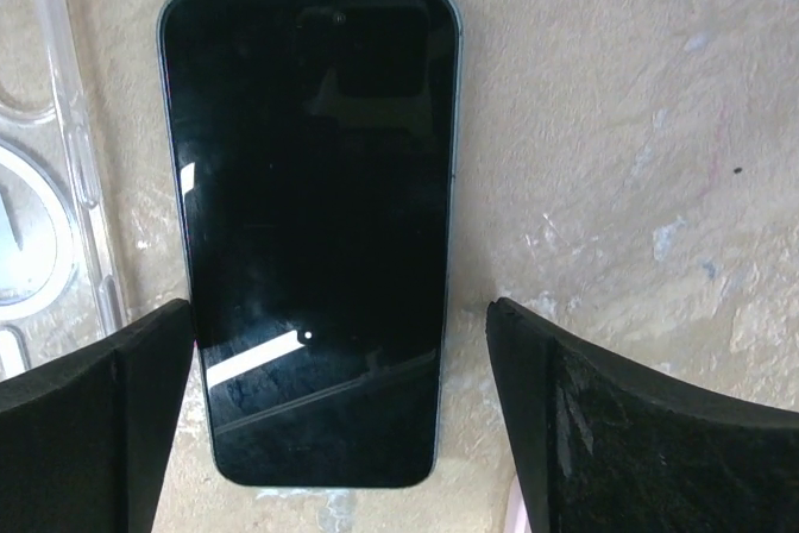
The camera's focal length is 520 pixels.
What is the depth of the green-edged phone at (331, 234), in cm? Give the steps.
Physical span ≈ 7.1 cm
Edges: (183, 234), (448, 234)
Apparent span = 448 - 183 = 265 px
Depth = focal length × physical span / apparent span = 520 × 7.1 / 265 = 13.9 cm
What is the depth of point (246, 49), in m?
0.12
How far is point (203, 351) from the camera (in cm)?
15.1
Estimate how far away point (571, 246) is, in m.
0.15
